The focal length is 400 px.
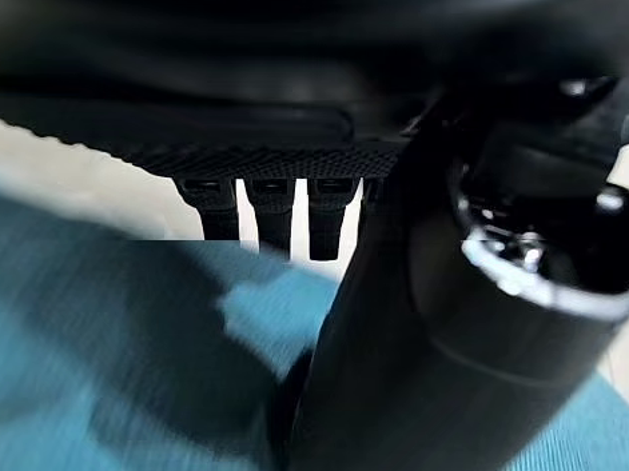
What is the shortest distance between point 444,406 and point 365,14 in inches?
2.50

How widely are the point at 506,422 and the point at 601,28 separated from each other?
61mm

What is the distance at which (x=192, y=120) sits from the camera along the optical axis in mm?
64

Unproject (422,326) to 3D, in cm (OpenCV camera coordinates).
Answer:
(1.7, 1.5, 6.6)

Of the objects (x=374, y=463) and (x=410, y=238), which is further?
(x=374, y=463)

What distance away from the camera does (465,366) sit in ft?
0.213

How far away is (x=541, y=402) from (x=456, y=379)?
1.4 cm

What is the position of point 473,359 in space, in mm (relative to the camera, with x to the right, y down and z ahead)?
(24, 19, 63)

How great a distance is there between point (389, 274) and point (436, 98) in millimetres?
29

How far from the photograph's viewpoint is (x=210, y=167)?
9.0cm

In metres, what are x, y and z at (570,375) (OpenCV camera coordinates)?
(0.039, 0.021, 0.063)

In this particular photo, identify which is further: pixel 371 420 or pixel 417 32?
pixel 371 420

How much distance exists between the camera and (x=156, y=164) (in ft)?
0.291

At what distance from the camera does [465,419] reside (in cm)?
7.2

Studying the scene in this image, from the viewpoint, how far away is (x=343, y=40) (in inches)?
2.05

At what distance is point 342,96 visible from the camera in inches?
2.35

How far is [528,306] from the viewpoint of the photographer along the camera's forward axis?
0.178 feet

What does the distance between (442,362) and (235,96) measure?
0.053m

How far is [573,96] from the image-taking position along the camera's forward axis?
2.25 inches

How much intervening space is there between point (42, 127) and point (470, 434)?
0.092 m

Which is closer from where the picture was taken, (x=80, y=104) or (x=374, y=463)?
(x=80, y=104)
